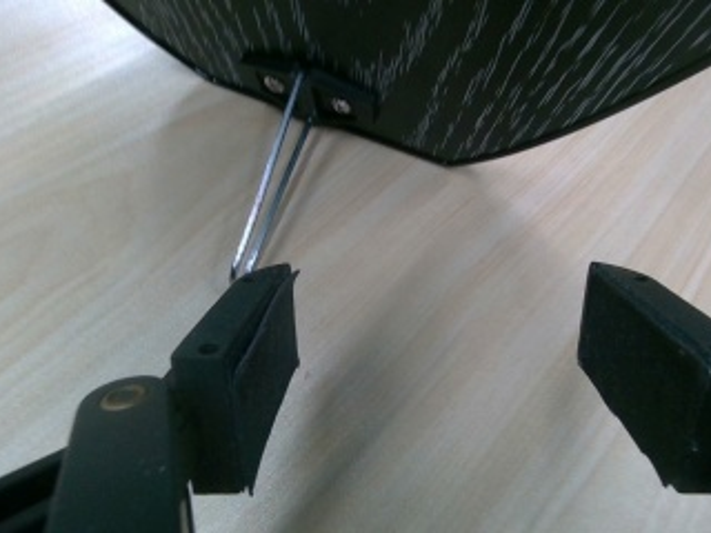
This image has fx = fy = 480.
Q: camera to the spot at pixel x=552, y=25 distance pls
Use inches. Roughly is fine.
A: The depth is 4 inches.
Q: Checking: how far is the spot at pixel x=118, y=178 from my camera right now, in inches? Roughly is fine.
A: Approximately 7 inches.
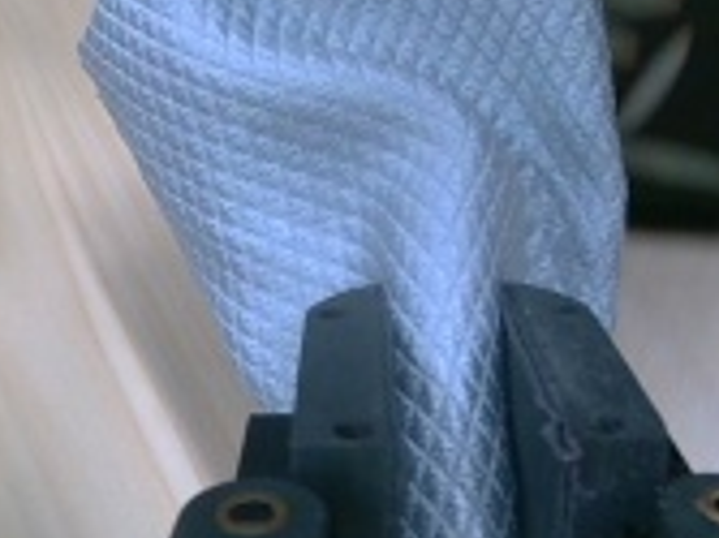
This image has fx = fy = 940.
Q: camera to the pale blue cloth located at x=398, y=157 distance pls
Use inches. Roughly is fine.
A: The depth is 4 inches.
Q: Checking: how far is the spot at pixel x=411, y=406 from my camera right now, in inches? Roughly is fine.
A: Approximately 4 inches.
